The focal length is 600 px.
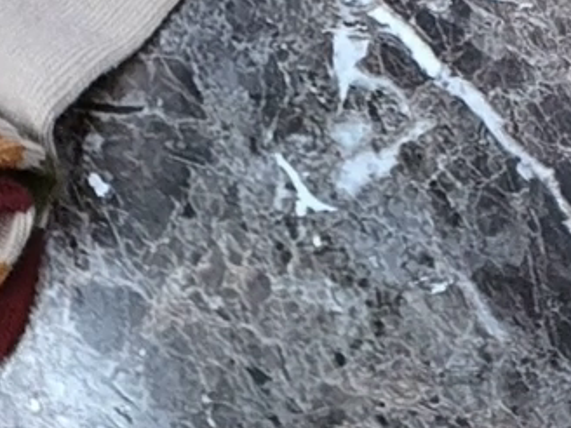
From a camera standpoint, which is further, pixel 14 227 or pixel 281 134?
pixel 281 134

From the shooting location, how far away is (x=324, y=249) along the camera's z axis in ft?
0.423

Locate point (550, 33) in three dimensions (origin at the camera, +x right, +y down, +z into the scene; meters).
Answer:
(0.071, -0.049, 0.144)

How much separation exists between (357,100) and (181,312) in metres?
0.063

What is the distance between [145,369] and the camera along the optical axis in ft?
0.400

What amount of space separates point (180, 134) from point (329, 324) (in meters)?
0.055

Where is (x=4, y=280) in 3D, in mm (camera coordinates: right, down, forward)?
(-62, 15, 121)

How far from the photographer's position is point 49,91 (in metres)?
0.133

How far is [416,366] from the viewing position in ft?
0.401

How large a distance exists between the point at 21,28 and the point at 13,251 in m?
0.063

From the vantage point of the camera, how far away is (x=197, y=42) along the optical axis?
0.468 ft

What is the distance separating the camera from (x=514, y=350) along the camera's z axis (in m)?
0.123

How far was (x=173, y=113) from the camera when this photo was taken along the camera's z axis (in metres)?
0.138

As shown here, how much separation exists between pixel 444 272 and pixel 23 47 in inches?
4.61

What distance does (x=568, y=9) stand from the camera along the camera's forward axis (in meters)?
0.147

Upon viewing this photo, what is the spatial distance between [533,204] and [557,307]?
0.025 m

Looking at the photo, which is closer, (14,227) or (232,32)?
(14,227)

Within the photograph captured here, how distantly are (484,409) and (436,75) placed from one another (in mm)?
80

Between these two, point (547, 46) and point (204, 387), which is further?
point (547, 46)

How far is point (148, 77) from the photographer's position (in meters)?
0.140

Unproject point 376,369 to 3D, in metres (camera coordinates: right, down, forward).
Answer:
(0.019, 0.033, 0.122)
